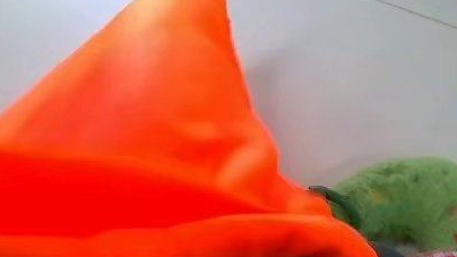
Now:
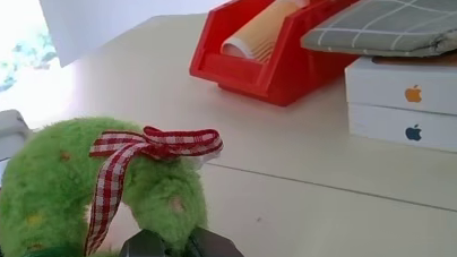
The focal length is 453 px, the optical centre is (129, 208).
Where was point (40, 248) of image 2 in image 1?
moved
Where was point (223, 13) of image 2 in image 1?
out of view
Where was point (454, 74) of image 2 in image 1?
out of view
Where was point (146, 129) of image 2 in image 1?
moved
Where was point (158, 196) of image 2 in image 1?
moved
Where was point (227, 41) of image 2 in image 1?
out of view
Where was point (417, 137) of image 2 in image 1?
out of view
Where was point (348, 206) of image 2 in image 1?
out of view
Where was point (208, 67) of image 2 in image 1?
out of view
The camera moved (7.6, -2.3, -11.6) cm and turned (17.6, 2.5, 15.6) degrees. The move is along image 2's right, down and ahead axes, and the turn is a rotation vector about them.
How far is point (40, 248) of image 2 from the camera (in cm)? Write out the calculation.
Same point in image 1: it moved, so can't triangulate
Depth by eye: about 10.8 cm
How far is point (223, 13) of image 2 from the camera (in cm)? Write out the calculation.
Same point in image 1: out of view, so can't triangulate
Depth by eye: about 46.0 cm
